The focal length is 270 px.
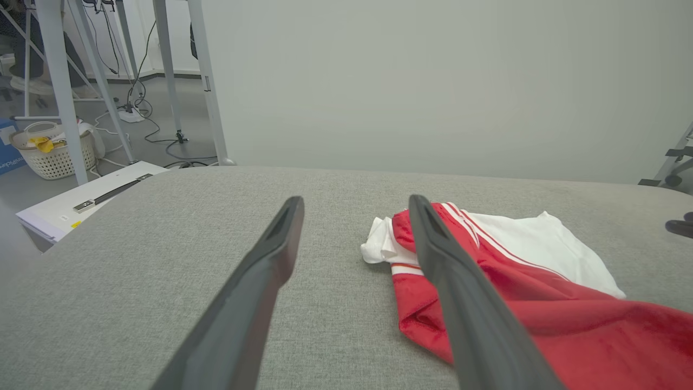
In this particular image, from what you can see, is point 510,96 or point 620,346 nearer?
point 620,346

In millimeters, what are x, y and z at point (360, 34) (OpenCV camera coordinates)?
(29, -302, 516)

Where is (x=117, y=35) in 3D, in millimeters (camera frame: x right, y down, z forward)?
(-1524, -1024, 1679)

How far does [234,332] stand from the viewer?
0.197ft

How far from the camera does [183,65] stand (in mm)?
2199

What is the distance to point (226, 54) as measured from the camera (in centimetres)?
54.2

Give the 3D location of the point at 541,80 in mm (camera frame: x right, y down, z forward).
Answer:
(415, -228, 545)

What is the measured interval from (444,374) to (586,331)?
0.12m

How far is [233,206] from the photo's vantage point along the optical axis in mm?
322

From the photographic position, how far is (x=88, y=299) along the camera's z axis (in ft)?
0.68

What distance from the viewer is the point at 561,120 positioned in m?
0.59

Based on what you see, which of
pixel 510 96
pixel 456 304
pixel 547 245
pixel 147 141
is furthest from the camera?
pixel 147 141

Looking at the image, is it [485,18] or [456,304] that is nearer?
[456,304]

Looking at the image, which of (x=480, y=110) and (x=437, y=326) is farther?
(x=480, y=110)

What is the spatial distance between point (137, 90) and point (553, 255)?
2.14 meters

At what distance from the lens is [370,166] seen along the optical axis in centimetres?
66.3

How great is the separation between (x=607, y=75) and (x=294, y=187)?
2.274ft

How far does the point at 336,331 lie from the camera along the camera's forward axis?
19.8 cm

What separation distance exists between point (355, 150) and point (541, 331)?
0.51 m

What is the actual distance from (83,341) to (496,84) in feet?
2.35

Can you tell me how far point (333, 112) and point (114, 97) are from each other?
1882 mm

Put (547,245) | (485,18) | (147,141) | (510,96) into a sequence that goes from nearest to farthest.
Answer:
(547,245) < (485,18) < (510,96) < (147,141)

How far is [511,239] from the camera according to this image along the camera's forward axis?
11.15 inches
